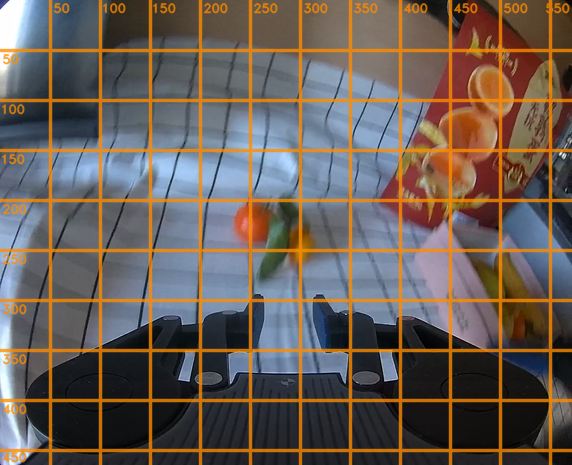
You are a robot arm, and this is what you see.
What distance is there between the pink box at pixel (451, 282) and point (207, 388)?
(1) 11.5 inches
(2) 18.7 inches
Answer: 1
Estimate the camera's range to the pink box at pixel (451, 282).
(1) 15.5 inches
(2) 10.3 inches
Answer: 2
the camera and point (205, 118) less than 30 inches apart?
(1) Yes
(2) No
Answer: 1
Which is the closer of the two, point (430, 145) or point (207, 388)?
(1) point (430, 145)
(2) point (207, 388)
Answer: 2
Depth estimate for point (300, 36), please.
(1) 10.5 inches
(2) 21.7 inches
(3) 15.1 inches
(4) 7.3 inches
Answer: 1
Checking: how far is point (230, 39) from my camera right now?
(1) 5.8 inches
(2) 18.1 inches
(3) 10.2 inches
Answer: 3
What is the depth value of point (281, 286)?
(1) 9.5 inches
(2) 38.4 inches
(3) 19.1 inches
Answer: 1
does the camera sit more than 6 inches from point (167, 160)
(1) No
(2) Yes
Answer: 2
